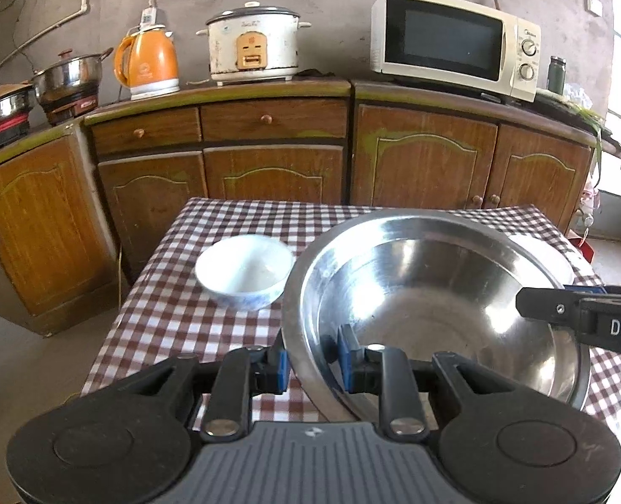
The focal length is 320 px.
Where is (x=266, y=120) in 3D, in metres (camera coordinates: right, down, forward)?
(-0.107, -0.319, 0.707)

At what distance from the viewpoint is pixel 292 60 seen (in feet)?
2.575

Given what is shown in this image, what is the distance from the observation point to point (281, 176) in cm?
79.8

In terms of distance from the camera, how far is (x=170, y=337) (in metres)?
0.370

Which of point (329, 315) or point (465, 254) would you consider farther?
point (465, 254)

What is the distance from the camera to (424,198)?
0.787 metres

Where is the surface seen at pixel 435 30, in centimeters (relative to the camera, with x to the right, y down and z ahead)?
(31.3, -56.5, 59.9)

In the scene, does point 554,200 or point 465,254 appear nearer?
point 465,254

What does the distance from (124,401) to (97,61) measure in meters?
1.237

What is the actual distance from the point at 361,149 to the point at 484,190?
35.8cm

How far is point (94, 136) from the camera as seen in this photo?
0.727m

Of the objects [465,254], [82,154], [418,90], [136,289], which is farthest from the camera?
[82,154]

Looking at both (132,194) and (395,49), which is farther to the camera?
(132,194)

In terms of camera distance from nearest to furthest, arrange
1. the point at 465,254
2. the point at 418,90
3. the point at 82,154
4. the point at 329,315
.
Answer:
the point at 329,315 < the point at 465,254 < the point at 418,90 < the point at 82,154

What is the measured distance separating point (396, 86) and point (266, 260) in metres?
0.539

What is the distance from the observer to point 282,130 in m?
0.729

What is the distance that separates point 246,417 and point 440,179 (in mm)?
809

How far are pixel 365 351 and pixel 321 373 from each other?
0.060ft

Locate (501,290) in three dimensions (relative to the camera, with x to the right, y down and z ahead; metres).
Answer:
(0.121, 0.024, 0.171)

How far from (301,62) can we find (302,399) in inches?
44.07

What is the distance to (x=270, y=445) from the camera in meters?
0.054

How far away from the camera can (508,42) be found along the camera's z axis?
564mm

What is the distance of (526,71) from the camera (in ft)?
1.970
